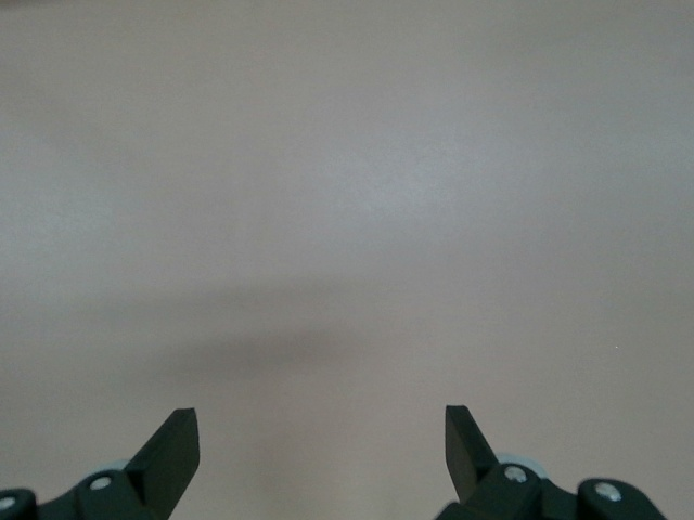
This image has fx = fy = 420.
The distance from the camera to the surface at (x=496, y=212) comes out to 24.7 inches.
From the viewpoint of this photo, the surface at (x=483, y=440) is 4.9 inches away.
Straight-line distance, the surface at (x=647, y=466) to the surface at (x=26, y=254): 40.3 inches.
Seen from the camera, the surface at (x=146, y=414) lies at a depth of 25.8 inches.
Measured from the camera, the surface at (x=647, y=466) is 26.1 inches away.
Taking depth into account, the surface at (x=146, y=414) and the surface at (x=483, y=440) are 26.3 inches apart.
